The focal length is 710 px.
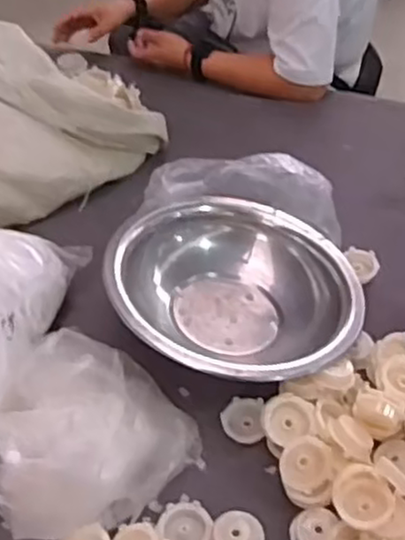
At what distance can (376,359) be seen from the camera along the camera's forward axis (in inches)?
31.22

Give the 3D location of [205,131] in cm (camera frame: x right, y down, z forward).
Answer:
(0.6, -23.8, 123.3)

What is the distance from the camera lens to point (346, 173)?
111.7 cm

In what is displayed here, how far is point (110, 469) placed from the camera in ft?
2.287

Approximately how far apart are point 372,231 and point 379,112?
0.842ft

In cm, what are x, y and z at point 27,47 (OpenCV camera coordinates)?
(-25.1, -32.1, 105.4)

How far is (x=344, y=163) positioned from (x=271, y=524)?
0.617 m

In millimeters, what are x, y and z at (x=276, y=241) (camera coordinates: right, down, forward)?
(94, -36, 904)

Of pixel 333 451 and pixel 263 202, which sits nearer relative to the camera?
pixel 333 451

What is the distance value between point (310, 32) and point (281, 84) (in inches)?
3.82

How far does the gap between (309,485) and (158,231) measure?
355mm

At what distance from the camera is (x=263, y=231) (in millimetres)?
908

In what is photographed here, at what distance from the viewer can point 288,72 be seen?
1.216 m

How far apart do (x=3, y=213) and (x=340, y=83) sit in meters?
0.797

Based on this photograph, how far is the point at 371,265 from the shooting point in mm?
950

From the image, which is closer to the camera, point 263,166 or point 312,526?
point 312,526

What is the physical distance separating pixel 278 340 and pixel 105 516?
0.949 feet

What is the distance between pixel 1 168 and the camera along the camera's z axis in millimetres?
1049

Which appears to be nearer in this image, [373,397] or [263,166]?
[373,397]

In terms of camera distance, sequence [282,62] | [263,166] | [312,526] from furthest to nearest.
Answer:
[282,62]
[263,166]
[312,526]

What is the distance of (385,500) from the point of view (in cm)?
66.6

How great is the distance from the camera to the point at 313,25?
117.9 cm

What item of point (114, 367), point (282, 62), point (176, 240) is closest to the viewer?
point (114, 367)
